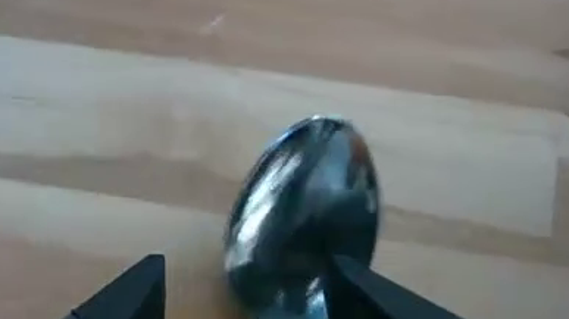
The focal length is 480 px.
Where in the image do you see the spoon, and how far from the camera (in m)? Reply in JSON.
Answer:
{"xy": [308, 218], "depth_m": 0.118}

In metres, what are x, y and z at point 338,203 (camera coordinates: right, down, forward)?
(0.013, 0.011, 0.120)

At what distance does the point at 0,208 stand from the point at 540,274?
15.1 centimetres

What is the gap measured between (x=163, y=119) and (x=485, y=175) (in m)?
0.091

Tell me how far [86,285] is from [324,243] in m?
0.067

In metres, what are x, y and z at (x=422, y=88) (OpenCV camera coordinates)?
(0.038, -0.020, 0.143)

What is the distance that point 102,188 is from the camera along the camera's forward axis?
0.424ft

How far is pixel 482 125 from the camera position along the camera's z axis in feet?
0.469

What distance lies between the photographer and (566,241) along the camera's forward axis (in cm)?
14.0

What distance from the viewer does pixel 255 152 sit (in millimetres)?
135

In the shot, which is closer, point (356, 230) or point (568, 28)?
point (356, 230)

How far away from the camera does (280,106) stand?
13.8 centimetres

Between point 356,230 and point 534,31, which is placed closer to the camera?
point 356,230

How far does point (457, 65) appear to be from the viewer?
0.478ft

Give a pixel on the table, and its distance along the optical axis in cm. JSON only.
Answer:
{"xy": [36, 106], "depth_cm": 13.1}

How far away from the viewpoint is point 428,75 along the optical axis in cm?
14.4

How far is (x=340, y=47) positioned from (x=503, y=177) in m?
0.058

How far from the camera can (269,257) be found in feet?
0.384
